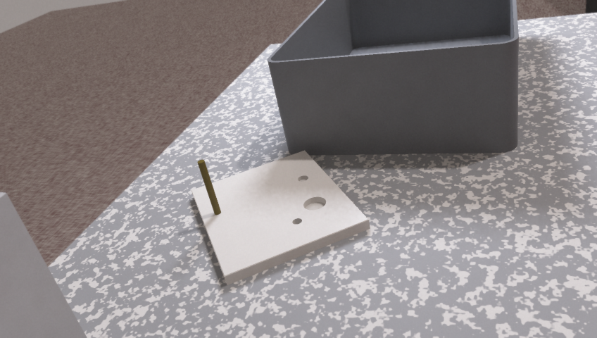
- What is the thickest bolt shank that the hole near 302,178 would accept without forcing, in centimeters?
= 0.9
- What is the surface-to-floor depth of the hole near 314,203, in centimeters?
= 0.5
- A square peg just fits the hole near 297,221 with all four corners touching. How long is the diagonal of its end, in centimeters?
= 0.8
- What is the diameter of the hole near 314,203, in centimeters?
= 1.8
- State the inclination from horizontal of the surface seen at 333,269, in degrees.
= 0
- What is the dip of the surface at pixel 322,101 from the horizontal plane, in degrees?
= 90
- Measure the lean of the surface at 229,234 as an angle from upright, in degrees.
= 90
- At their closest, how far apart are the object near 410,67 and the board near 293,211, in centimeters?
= 0.4
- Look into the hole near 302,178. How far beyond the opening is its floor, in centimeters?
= 0.4
